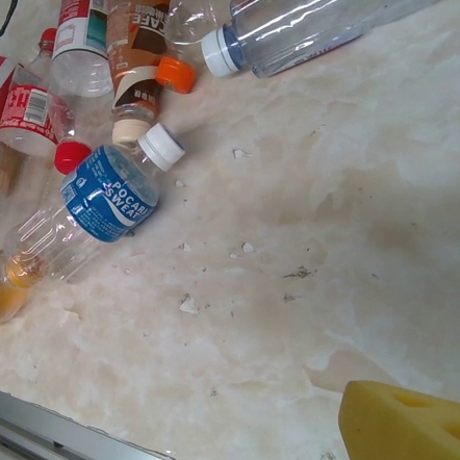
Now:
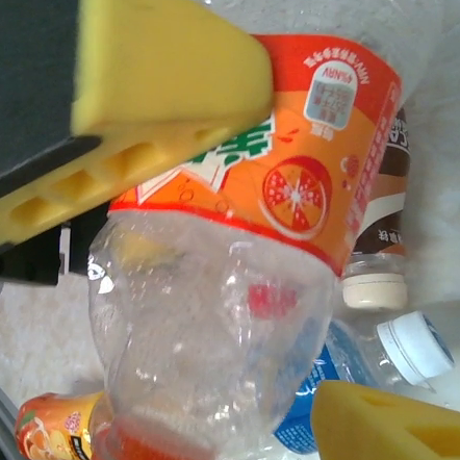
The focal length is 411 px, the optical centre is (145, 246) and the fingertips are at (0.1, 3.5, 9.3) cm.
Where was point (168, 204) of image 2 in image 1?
out of view
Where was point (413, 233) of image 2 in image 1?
[161, 98]
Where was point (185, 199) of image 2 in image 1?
out of view
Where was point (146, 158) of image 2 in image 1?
out of view
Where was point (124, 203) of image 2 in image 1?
out of view
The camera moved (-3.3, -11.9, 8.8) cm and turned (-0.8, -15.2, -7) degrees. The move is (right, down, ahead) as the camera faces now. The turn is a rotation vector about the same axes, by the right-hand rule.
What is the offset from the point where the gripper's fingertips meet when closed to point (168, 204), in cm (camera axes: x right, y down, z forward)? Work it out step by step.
Same point in image 1: out of view, so can't triangulate
Estimated depth: about 8.5 cm
Right of the camera = (x - centre x) * depth / focal length = (168 - 145) * 8.5 / 411 = 0.5 cm
Down from the camera = (y - centre y) * depth / focal length = (204 - 246) * 8.5 / 411 = -0.9 cm
Offset = (right, down, depth) - fingertips = (0.5, -0.9, 8.5) - (0.1, 3.5, 9.3) = (0.4, -4.4, -0.8) cm
Between the fingers? no
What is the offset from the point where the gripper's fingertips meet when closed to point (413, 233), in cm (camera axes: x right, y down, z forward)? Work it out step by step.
Same point in image 1: (161, 98)
Lens distortion: small
With the camera's turn undone = (161, 98) rotated by (0.8, 15.2, 7) degrees = (294, 93)
Shift in y = 93 - 233 = -140 px
Pixels from centre = 93 - 246 = -153 px
Depth = (focal length * move down - pixels from centre * move ahead) / shift = (411 * (-11.9) - (-153) * 8.8) / (-140) = (-4890.9 - (-1346.4)) / (-140) = -3544.5 / (-140) = 25.3 cm
Right of the camera: about 16.7 cm
Down from the camera: about -0.8 cm
Offset = (right, down, depth) - fingertips = (16.7, -0.8, 25.3) - (0.1, 3.5, 9.3) = (16.6, -4.3, 16.0) cm
Between the fingers? no
